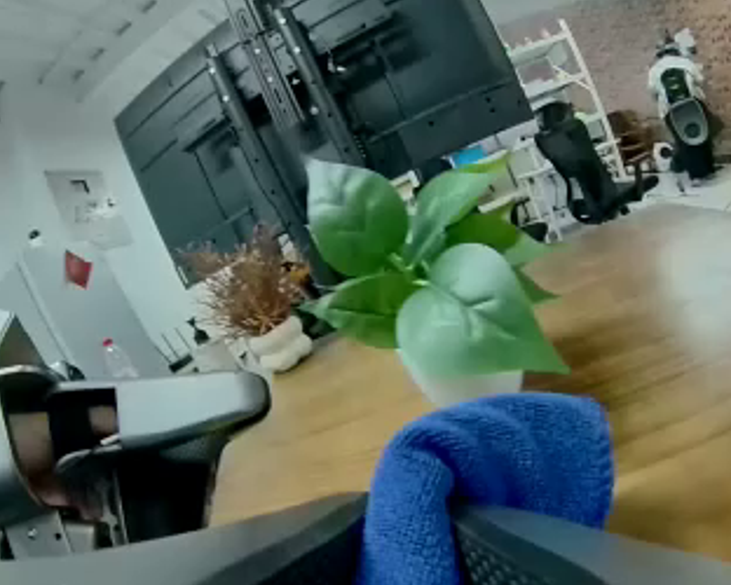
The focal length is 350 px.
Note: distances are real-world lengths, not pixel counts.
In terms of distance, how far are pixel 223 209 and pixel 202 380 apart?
1.001m

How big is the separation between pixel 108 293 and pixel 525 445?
191.2cm

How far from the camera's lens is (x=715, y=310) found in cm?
20.5

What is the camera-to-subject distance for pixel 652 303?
265mm

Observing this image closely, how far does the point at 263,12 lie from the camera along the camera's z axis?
0.783 m

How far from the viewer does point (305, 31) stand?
769 millimetres

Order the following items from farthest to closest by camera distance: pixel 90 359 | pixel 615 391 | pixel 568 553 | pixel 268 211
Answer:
pixel 90 359, pixel 268 211, pixel 615 391, pixel 568 553

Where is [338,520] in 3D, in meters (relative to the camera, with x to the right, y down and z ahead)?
(-0.009, 0.060, 0.084)

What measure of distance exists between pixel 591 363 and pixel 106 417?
31.8 cm

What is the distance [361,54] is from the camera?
2.750 feet

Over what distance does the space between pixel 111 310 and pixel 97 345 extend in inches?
8.34

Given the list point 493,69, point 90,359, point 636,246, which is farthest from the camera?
point 90,359

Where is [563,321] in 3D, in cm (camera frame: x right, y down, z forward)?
(20.0, 2.8, 32.2)

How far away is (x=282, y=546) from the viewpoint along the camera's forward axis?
0.068 meters

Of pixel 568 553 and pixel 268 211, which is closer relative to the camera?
pixel 568 553

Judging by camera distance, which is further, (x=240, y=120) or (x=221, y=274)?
(x=240, y=120)

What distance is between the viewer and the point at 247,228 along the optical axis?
1.042 metres

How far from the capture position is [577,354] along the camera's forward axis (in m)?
0.261

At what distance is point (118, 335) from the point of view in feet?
4.878

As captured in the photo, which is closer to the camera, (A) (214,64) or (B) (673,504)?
(B) (673,504)

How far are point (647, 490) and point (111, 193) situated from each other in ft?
9.254

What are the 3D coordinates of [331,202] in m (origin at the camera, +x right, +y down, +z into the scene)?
(-0.018, -0.048, 0.187)

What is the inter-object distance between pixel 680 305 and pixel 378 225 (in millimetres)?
276
